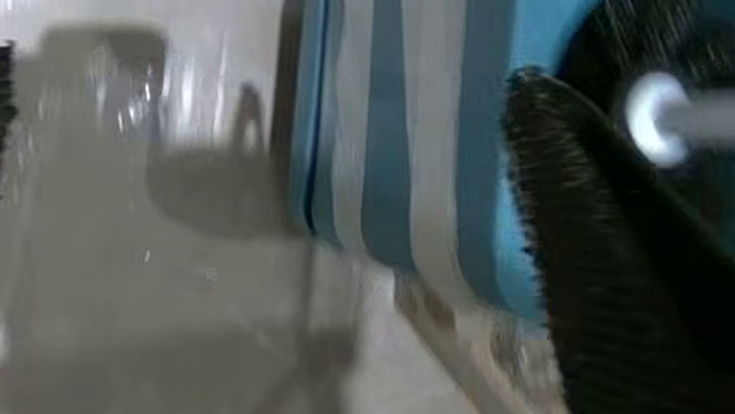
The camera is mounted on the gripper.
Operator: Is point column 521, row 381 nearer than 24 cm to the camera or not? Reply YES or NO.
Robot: NO
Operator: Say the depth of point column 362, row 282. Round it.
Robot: 40 cm
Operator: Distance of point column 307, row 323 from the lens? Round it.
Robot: 39 cm
